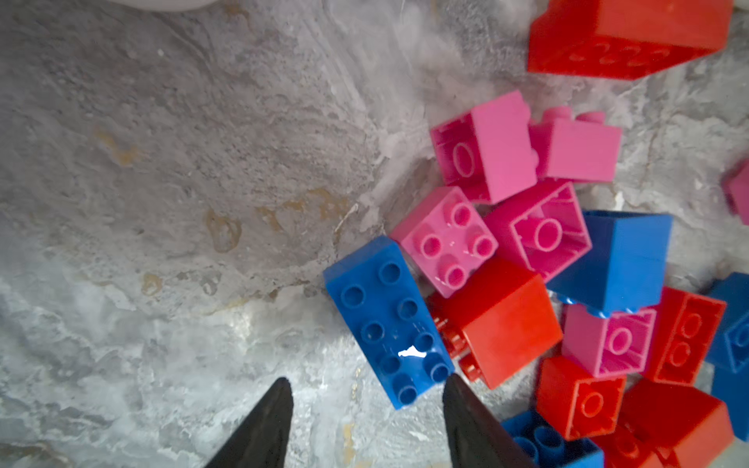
Ignoring the half of the frame that the blue square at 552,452 is missing from, which half remains to look at, right or left? right
To slide the blue square toward the small blue studded plastic brick at 370,283, which way should I push it, left or right, from the camera's view? left
